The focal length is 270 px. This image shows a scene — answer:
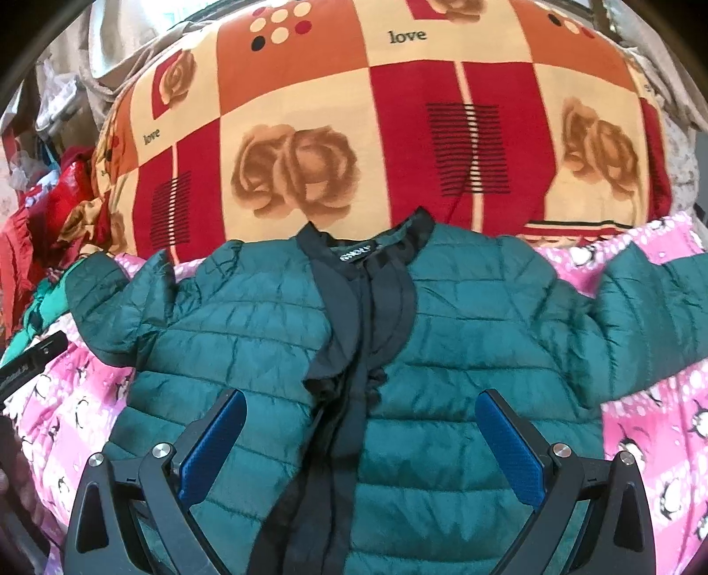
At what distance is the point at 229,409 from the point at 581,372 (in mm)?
237

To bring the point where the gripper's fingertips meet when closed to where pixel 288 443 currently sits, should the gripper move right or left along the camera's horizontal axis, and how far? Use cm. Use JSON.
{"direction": "left", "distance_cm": 4.8}

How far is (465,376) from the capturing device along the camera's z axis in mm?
197

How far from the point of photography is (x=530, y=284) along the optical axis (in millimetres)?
242

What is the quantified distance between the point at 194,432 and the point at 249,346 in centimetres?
16.1

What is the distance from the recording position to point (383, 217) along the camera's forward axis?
34.5 cm

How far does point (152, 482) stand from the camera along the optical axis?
0.154 ft

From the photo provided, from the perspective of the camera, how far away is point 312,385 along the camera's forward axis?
0.641 feet

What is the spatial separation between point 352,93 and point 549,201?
31.3 cm

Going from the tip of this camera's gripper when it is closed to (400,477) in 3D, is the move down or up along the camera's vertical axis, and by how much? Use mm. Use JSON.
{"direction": "down", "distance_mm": 66}

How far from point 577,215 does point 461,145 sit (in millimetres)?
203

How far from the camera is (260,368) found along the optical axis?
214 mm

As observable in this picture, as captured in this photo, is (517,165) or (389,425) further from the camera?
(517,165)

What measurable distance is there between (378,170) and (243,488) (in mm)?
372

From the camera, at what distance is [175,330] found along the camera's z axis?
0.243m

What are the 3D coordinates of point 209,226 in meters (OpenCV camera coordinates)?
(-0.247, -0.146, 0.393)

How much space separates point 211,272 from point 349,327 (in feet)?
0.711

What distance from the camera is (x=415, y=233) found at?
0.987 feet

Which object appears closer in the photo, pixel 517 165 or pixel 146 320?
pixel 146 320

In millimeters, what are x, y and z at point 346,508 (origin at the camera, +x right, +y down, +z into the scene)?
(-6, 119, 136)

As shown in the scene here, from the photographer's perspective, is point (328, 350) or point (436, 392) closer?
point (436, 392)

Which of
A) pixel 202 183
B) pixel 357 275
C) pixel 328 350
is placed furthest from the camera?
pixel 202 183

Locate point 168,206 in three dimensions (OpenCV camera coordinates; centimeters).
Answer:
(-35.7, -20.4, 40.0)

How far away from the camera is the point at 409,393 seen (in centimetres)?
19.1

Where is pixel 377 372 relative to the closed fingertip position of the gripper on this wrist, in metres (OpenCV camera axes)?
(0.015, 0.008, 0.073)

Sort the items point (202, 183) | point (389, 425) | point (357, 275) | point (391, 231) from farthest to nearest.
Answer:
1. point (202, 183)
2. point (391, 231)
3. point (357, 275)
4. point (389, 425)

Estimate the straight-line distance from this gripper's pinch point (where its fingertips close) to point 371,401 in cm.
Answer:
6.4
